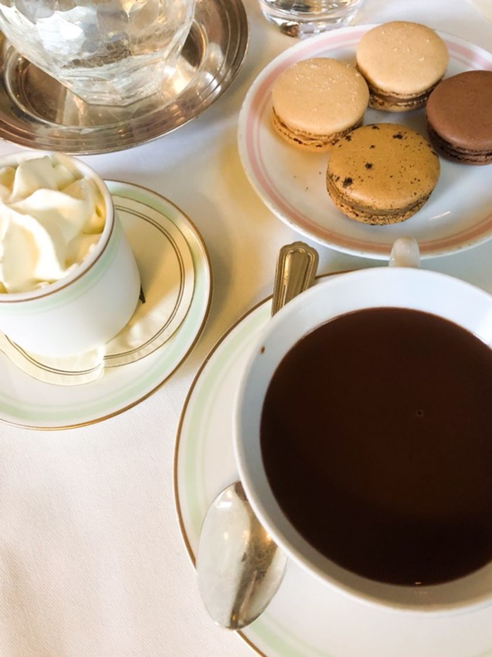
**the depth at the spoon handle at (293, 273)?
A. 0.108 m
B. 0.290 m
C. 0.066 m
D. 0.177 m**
B. 0.290 m

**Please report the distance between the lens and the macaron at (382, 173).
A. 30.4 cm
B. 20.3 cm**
A. 30.4 cm

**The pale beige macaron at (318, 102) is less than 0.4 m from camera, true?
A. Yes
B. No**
A. Yes

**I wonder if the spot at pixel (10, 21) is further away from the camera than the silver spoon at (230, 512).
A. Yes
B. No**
A. Yes

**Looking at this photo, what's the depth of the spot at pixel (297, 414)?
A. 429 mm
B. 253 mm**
B. 253 mm

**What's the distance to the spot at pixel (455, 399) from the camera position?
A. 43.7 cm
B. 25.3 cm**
B. 25.3 cm

